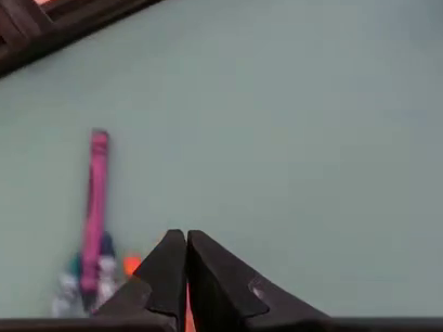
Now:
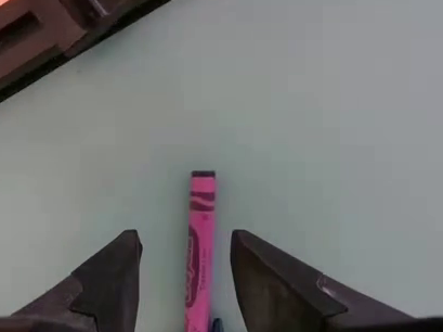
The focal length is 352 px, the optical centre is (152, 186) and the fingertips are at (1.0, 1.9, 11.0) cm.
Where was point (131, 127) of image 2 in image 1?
[55, 109]
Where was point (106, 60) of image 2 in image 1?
[42, 71]
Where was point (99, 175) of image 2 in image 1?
[31, 136]
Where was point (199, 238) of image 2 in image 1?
[96, 173]
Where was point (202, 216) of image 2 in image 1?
[98, 158]
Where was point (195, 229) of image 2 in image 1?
[94, 167]
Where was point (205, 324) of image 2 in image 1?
[97, 233]
